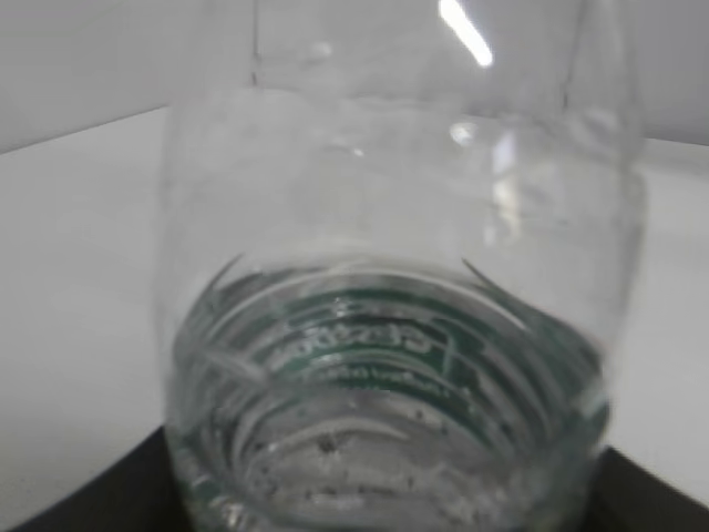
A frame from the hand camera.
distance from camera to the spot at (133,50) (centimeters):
50.7
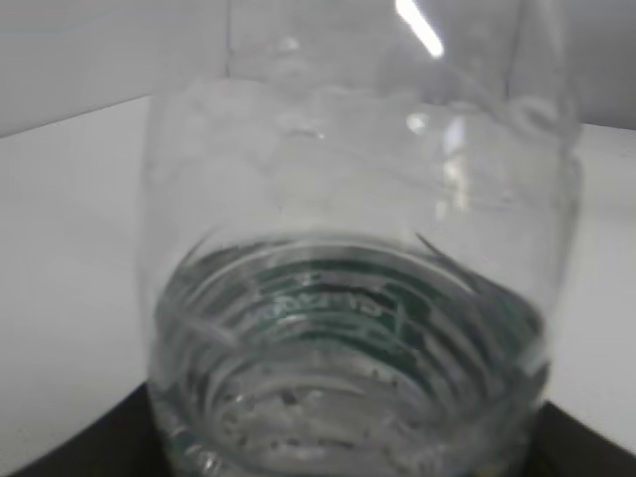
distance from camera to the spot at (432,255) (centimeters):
29.7
